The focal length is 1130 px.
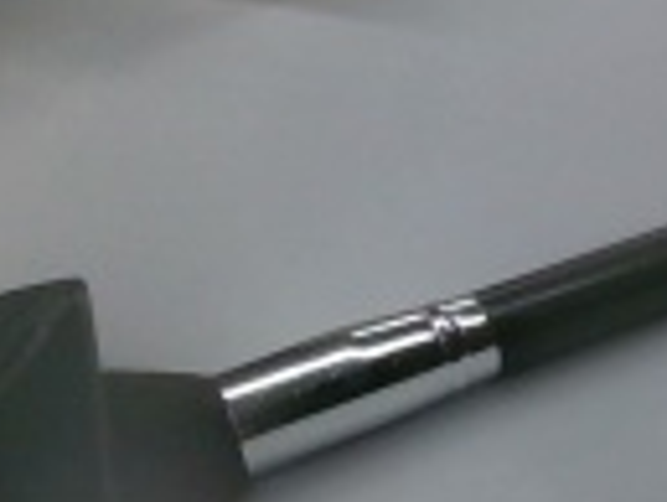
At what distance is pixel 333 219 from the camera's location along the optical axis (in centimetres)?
27.5

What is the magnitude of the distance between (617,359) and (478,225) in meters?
0.057

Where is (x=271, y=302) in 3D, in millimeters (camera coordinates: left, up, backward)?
(12, -11, -253)

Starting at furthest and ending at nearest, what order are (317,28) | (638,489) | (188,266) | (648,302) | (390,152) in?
(317,28), (390,152), (188,266), (648,302), (638,489)

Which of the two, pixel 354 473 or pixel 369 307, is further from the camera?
pixel 369 307

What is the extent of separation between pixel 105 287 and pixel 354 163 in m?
0.068

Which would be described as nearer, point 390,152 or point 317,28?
point 390,152

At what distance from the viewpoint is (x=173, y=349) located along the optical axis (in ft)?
0.810

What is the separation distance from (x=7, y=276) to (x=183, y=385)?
9.4cm

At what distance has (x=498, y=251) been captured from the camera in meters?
0.252

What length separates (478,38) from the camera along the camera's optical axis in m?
0.339

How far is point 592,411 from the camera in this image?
0.207 m

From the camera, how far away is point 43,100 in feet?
1.152

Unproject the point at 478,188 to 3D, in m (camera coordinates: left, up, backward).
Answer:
(-0.036, 0.015, -0.274)

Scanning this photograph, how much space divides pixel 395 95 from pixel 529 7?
0.064 metres

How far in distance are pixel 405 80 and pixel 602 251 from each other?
117 millimetres

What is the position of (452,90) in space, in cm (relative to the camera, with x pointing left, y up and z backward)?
(-3.4, 4.5, -31.6)

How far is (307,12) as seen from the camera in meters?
0.372

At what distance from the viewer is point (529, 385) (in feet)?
0.711

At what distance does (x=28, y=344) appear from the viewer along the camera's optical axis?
8.1cm

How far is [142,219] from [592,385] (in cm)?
12.7

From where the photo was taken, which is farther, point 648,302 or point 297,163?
point 297,163

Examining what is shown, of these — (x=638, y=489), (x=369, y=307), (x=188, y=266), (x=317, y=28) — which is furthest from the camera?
(x=317, y=28)
